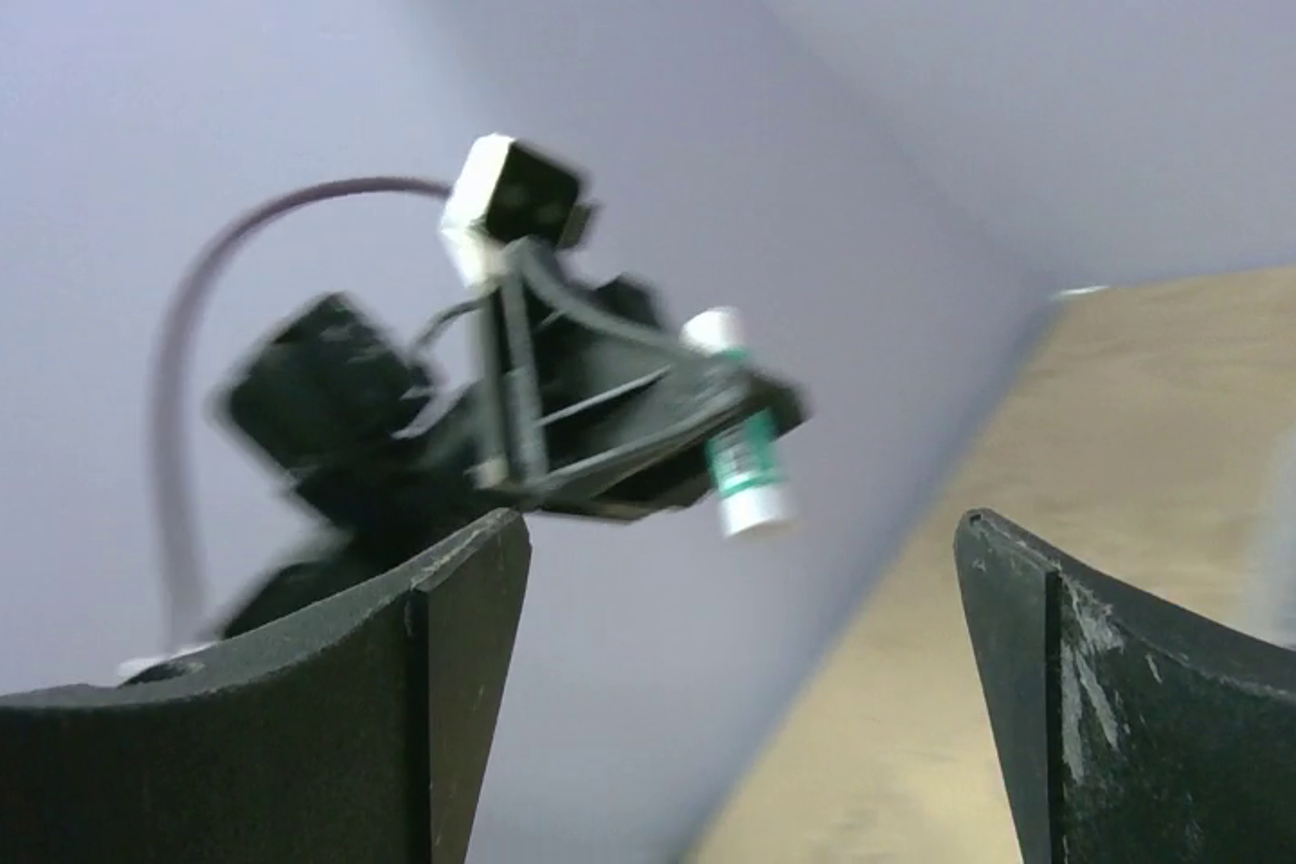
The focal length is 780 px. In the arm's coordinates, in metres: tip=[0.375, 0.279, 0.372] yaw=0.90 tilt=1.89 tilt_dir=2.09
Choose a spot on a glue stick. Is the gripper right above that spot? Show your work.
Glue stick: pixel (738, 450)
Where the gripper would land: below the image
Error right in the image ≈ -0.009 m
Error up in the image ≈ 0.104 m
Image right, in the arm's axes = (cos(yaw), sin(yaw)) = (cos(0.90), sin(0.90)) = (0.622, 0.783)
Image up, in the arm's axes = (-sin(yaw), cos(yaw)) = (-0.783, 0.622)
Move = error right × image right + error up × image up = -0.009 × (0.622, 0.783) + 0.104 × (-0.783, 0.622) = (-0.087, 0.058) m
Target = tip + move = (0.375, 0.279) + (-0.087, 0.058) = (0.288, 0.337) m
Length of the move = √((-0.087)² + 0.058²) = 0.105 m
Lined up (within 0.02 m)? 0.105 ≥ 0.02, so no
